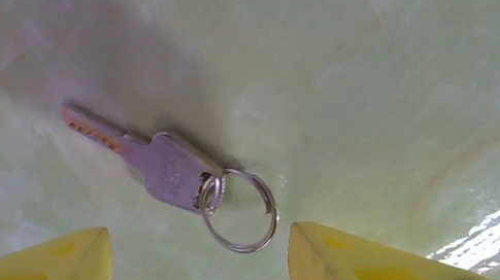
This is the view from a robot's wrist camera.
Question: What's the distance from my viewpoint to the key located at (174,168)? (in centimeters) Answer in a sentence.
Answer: The z-distance from the camera to the key located at (174,168) is 10.9 cm.

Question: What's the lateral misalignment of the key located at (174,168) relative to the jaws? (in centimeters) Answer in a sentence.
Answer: The side offset from the fingertips to the key located at (174,168) works out to 0.7 cm left.

